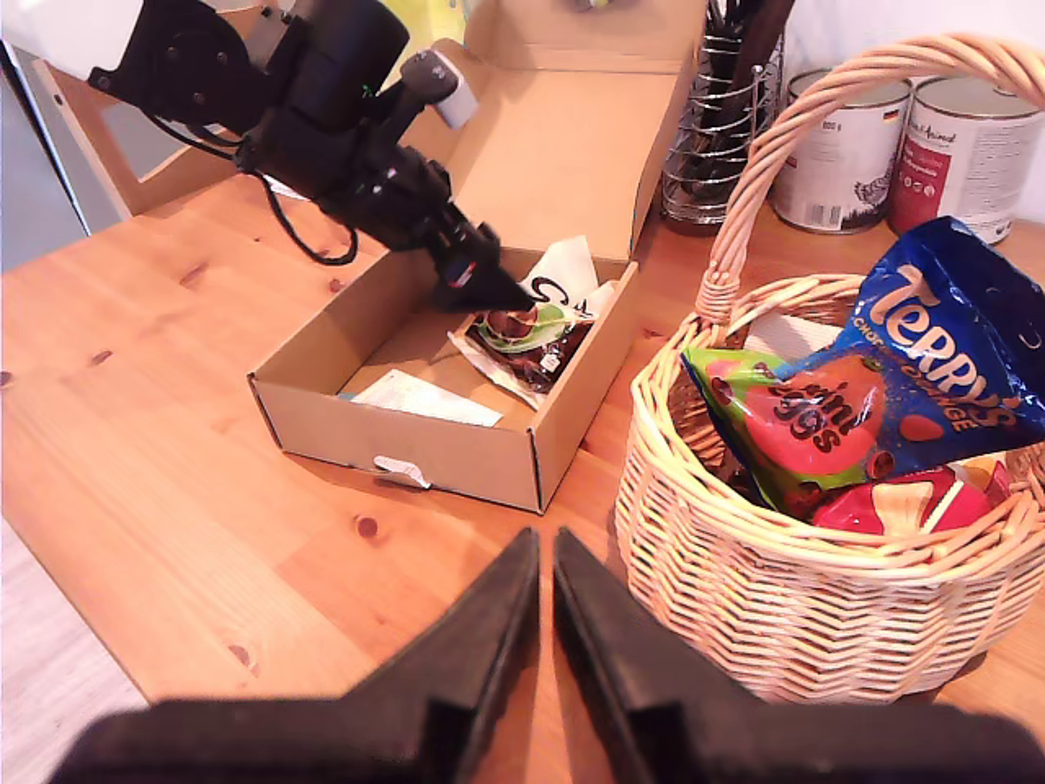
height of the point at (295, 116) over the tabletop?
20.7 centimeters
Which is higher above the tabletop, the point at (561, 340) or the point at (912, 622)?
the point at (912, 622)
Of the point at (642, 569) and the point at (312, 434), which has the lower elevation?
the point at (312, 434)
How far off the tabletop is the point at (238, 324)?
0.0 centimeters
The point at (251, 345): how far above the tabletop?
0.0 centimeters
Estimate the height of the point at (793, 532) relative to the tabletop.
12.5 centimeters
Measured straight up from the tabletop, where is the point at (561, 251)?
6.6 centimeters
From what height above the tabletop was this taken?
33.6 centimeters
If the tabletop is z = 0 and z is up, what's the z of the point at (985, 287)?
18.8 centimeters
